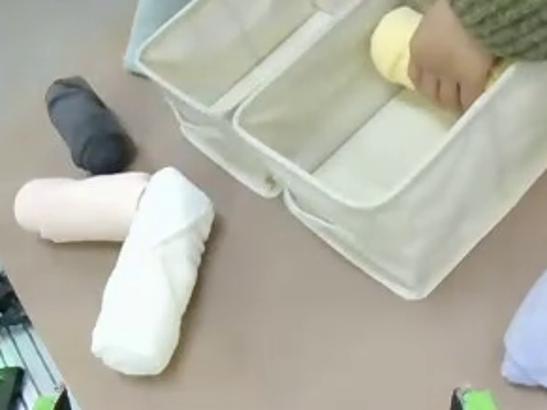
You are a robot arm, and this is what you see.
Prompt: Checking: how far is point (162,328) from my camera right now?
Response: 25.9 inches

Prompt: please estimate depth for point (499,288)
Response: 23.5 inches

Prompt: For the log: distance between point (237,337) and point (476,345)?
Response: 9.4 inches

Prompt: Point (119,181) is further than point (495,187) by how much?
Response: 7.0 inches

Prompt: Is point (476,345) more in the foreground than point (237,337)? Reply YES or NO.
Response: YES

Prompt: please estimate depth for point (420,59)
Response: 24.0 inches

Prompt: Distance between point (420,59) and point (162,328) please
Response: 14.0 inches

